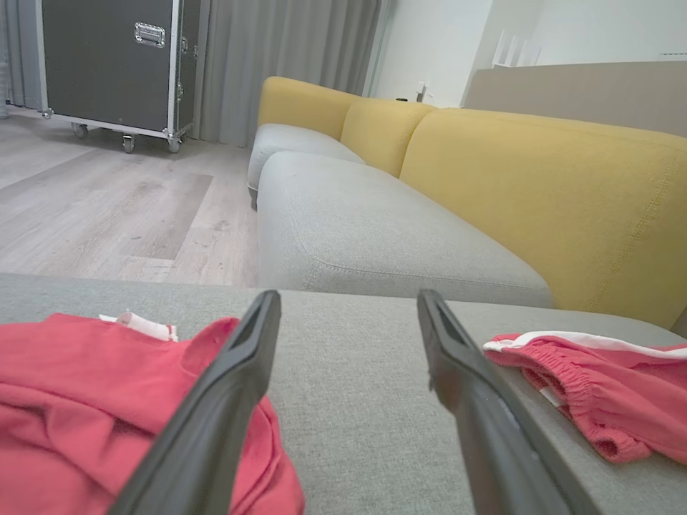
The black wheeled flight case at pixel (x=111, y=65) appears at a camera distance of 1960mm.
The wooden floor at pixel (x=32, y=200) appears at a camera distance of 1271mm.
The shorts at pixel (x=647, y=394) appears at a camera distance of 247mm.
